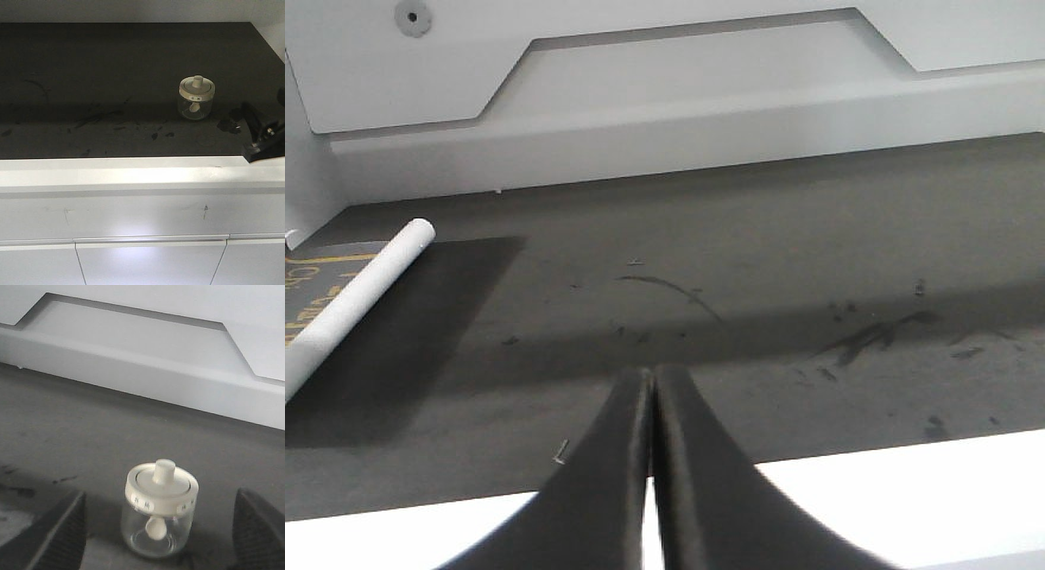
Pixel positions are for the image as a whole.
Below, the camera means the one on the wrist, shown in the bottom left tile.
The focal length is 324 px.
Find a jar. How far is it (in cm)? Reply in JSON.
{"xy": [160, 509], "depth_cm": 33.0}
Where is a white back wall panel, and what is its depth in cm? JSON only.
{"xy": [168, 347], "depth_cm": 88.2}
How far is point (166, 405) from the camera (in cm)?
90.3
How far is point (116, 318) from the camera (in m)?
0.902
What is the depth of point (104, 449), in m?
0.595
